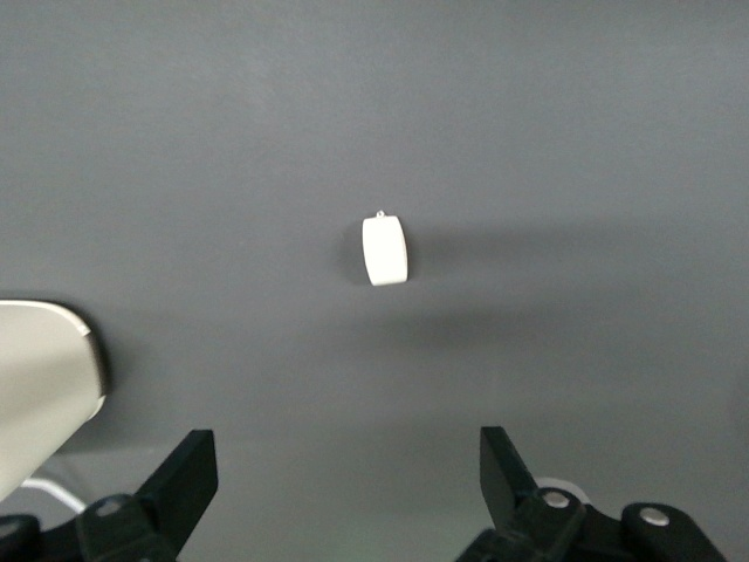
1. Left or right: where is the white toaster at pixel [41, 392] relative to the jaws?
Left
2. Report the depth value at the white toaster at pixel [41, 392]. Answer in centimeters.
Roughly 37.3 centimetres
